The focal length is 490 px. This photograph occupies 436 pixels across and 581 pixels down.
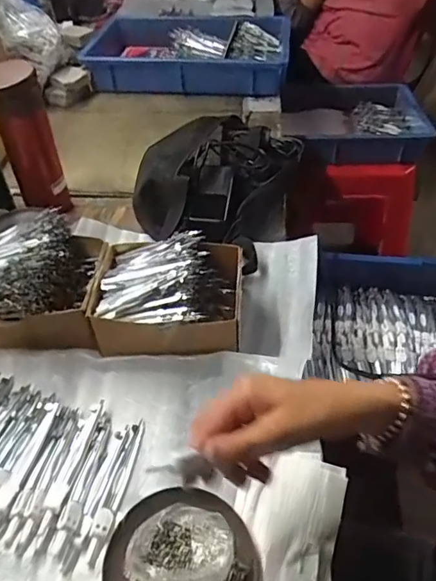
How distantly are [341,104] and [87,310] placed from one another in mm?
980

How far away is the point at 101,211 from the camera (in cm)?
74.0

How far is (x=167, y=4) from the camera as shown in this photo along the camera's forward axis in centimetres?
130.8

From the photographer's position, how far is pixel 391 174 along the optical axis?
111.4 cm

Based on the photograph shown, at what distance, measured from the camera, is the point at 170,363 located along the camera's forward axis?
52.8 cm

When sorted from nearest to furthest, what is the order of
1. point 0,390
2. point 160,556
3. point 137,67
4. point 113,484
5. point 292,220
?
point 160,556 → point 113,484 → point 0,390 → point 137,67 → point 292,220

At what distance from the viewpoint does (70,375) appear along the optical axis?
1.735ft

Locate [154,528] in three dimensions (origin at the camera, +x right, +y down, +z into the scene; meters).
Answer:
(-0.052, 0.194, 0.406)

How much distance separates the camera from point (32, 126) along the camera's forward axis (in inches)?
24.97

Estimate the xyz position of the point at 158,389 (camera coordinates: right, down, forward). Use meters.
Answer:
(-0.063, 0.105, 0.520)

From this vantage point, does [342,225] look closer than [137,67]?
No

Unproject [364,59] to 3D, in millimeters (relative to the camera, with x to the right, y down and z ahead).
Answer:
(407, -644, 1328)

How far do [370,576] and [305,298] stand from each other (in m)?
0.34

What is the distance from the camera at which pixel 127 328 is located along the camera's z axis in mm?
506

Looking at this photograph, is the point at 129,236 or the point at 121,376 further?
the point at 129,236

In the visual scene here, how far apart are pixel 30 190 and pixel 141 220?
170mm

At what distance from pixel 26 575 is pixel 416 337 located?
571mm

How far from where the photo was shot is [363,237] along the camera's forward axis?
1580 millimetres

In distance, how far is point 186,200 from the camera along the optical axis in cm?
64.1

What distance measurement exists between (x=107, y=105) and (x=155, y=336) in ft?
2.12

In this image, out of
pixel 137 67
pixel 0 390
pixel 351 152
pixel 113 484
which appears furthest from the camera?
pixel 351 152

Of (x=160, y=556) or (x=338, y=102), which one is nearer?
(x=160, y=556)

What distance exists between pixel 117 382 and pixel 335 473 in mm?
236
